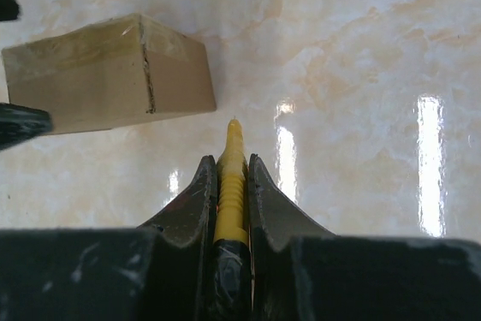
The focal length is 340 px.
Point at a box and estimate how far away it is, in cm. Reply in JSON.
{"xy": [127, 70], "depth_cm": 20.0}
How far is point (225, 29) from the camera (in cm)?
29.1
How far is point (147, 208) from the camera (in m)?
0.318
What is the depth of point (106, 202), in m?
0.331
